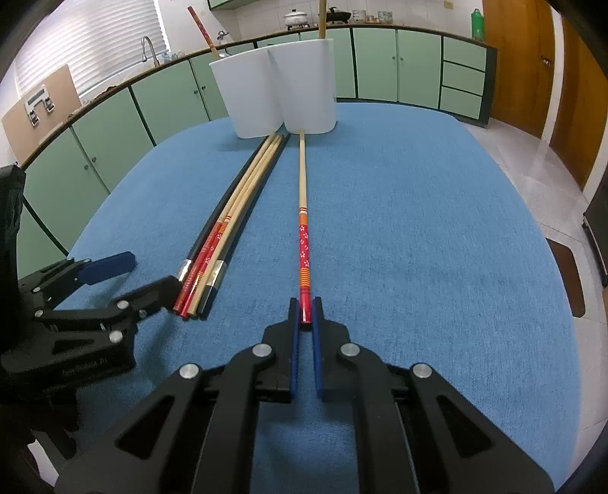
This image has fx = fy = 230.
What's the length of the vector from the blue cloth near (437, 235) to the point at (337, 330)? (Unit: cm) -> 10.9
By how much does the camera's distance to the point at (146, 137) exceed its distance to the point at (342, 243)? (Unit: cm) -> 92.8
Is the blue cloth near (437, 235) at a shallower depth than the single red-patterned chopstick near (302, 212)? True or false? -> true
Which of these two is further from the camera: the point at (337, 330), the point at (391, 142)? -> point at (391, 142)
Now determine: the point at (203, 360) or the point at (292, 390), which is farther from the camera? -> point at (203, 360)
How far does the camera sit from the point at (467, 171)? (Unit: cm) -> 19.3
